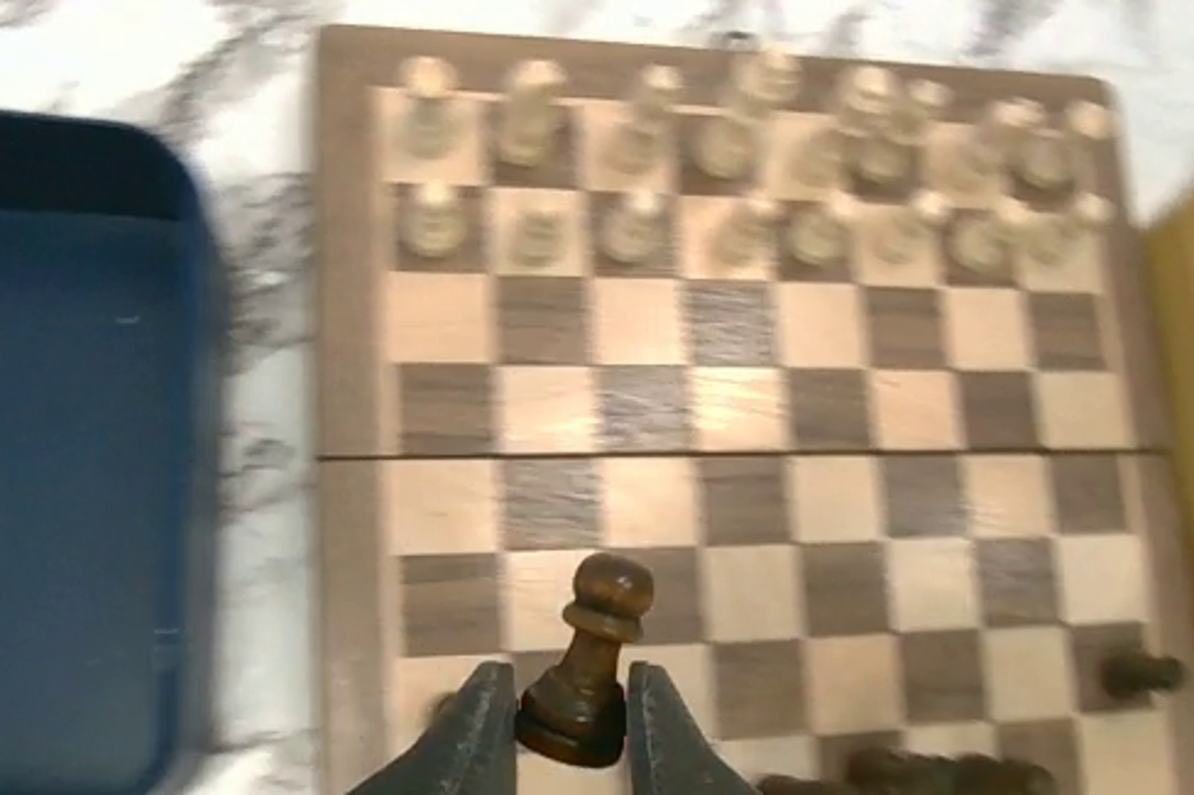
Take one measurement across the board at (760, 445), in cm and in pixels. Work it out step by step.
Real size ~ 28.3 cm
Opposite edges: (321, 445), (1165, 445)
Apparent size = 1165 - 321 = 844 px
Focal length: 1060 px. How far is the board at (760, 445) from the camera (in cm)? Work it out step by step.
Distance = focal length * real size / apparent size = 1060 * 28.3 / 844 = 35.5 cm
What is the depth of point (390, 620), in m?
0.305
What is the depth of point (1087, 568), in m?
0.354
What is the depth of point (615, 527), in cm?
32.3
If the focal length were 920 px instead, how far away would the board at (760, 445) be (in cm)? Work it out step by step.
Distance = focal length * real size / apparent size = 920 * 28.3 / 844 = 30.8 cm
